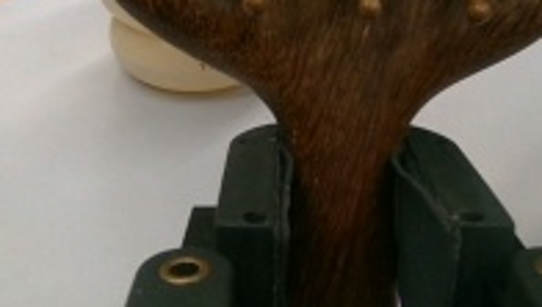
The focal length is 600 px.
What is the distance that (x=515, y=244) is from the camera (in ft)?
0.241

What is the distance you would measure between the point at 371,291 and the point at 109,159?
0.211 meters

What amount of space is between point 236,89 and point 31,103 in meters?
0.108

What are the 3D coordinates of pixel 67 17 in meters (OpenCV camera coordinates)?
(-0.134, -0.089, 0.395)

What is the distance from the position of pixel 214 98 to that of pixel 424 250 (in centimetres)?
24.0

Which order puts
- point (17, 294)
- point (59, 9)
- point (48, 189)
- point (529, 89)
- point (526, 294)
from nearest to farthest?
point (526, 294), point (17, 294), point (48, 189), point (529, 89), point (59, 9)

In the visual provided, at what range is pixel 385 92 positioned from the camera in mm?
87

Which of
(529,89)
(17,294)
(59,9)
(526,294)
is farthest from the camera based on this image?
(59,9)

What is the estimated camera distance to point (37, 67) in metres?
0.348

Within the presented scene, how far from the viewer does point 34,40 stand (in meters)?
0.374

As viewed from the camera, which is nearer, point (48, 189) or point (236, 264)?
point (236, 264)

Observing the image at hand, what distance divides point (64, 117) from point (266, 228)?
25.6 cm

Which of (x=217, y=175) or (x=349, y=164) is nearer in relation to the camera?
(x=349, y=164)

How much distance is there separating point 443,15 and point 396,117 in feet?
0.052

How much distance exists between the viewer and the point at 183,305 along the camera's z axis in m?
0.065

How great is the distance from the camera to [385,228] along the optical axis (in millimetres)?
90

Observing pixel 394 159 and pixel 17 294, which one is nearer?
pixel 394 159

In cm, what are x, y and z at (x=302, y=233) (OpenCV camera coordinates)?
(0.5, 1.2, 8.9)

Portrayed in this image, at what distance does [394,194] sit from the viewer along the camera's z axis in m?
0.090

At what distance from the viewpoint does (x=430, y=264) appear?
0.260ft

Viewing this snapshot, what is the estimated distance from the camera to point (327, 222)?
0.089 metres

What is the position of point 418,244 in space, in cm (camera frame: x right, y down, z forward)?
(2.0, 1.2, 8.2)

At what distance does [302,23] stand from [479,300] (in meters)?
0.044
